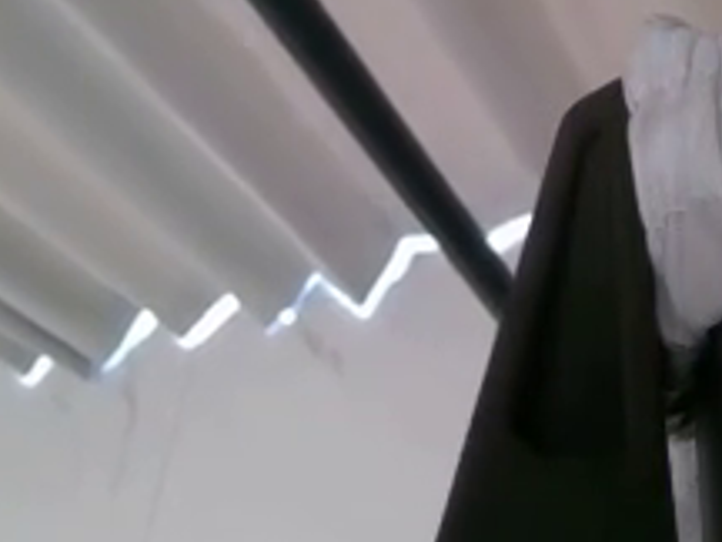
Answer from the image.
Between the surface at (115, 51) and the surface at (28, 118), the distance is 0.2 m.
The distance between the lens and the surface at (115, 51) is 1.4 m.
The camera sees the surface at (28, 118) at a depth of 1.5 m.
In camera coordinates, the surface at (369, 523) has a depth of 1.5 m.
